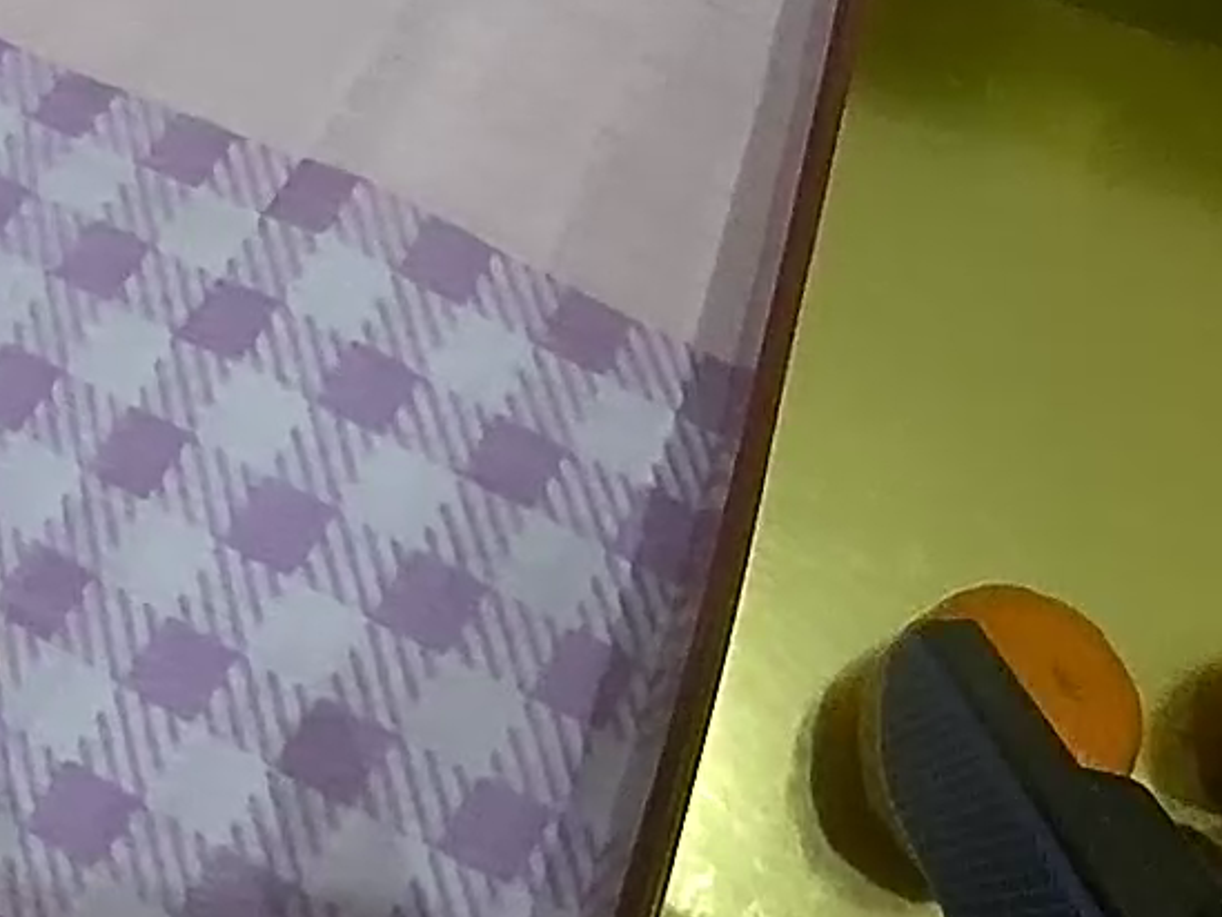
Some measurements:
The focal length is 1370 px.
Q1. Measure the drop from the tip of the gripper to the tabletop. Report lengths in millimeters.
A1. 67

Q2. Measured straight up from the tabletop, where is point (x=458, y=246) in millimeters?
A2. 0

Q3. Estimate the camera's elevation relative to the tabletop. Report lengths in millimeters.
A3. 197

